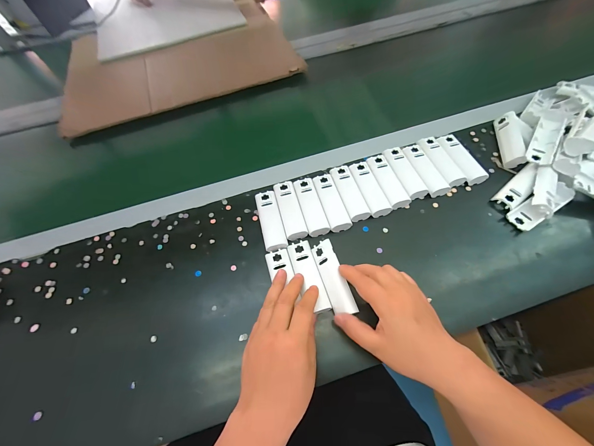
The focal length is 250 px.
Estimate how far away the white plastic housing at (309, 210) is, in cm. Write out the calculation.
Endpoints: (303, 178), (321, 235)
Actual span ≈ 9.5 cm
Span in pixels = sqrt((321 - 303)^2 + (235 - 178)^2) = 60 px
Distance from the camera = focal length * actual span / span in pixels = 250 * 9.5 / 60 = 39.6 cm
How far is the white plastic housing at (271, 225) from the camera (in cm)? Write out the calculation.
Endpoints: (262, 192), (277, 249)
Actual span ≈ 9.2 cm
Span in pixels = sqrt((277 - 262)^2 + (249 - 192)^2) = 59 px
Distance from the camera = focal length * actual span / span in pixels = 250 * 9.2 / 59 = 39.0 cm
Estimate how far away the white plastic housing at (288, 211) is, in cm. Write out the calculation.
Endpoints: (283, 182), (299, 238)
Actual span ≈ 9.3 cm
Span in pixels = sqrt((299 - 283)^2 + (238 - 182)^2) = 58 px
Distance from the camera = focal length * actual span / span in pixels = 250 * 9.3 / 58 = 40.1 cm
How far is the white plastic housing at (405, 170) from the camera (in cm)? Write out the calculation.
Endpoints: (391, 148), (422, 198)
Actual span ≈ 9.9 cm
Span in pixels = sqrt((422 - 391)^2 + (198 - 148)^2) = 59 px
Distance from the camera = focal length * actual span / span in pixels = 250 * 9.9 / 59 = 41.9 cm
